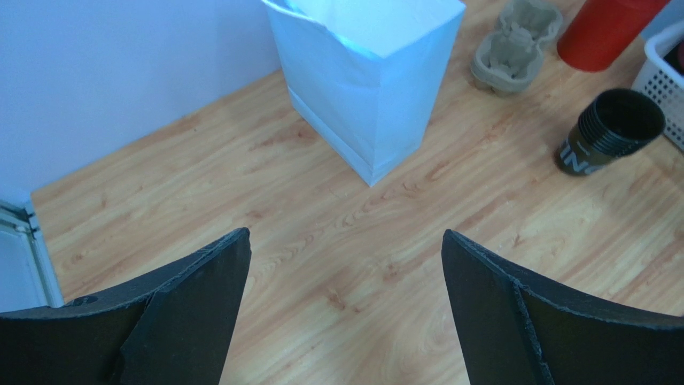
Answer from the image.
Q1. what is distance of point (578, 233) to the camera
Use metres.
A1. 0.521 m.

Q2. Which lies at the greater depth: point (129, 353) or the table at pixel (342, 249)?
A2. The table at pixel (342, 249).

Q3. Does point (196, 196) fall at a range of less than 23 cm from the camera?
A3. No.

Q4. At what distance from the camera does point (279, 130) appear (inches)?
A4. 23.8 in.

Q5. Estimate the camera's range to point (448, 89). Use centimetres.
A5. 63.6 cm.

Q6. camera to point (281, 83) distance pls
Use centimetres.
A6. 64.7 cm.

